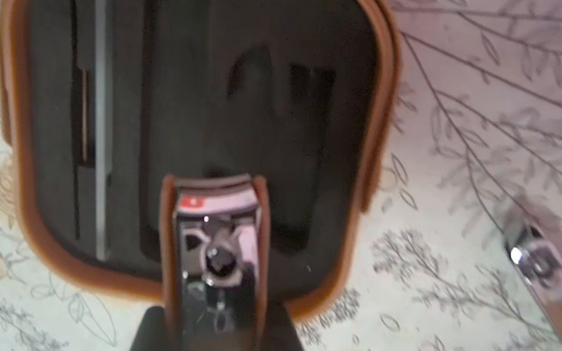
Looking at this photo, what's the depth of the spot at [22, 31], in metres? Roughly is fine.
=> 0.11 metres.
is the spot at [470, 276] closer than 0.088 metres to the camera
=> Nope.
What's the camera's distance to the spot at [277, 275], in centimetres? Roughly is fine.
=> 14 centimetres.
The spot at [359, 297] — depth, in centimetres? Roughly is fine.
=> 16 centimetres.
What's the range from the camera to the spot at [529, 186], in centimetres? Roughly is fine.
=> 14 centimetres.
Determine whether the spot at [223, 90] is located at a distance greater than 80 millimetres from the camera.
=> Yep.
